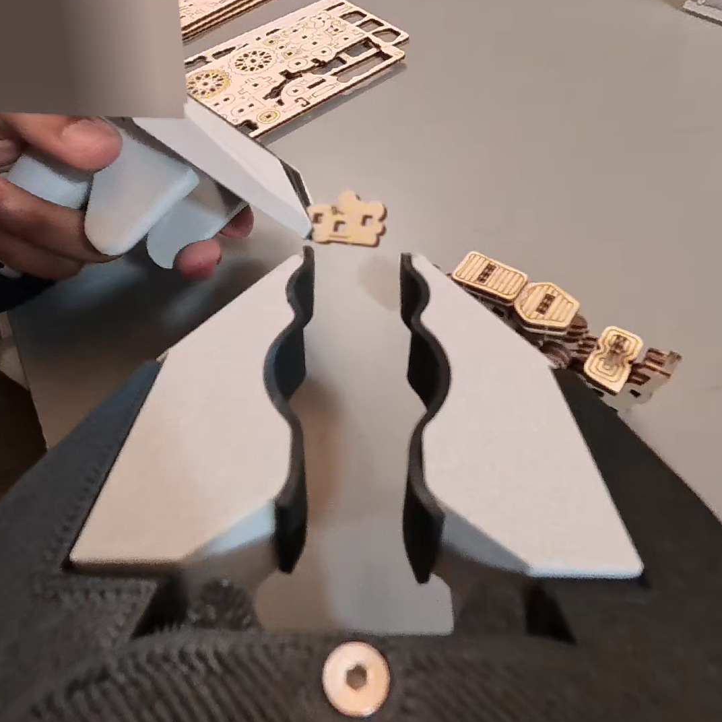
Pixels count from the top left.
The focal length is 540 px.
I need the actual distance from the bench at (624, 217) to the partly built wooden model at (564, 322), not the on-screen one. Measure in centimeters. about 10.5 cm
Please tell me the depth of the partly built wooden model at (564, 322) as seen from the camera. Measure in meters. about 0.173 m
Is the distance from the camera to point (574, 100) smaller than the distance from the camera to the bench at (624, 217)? nope
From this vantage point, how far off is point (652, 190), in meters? about 0.250 m
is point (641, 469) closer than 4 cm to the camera nope
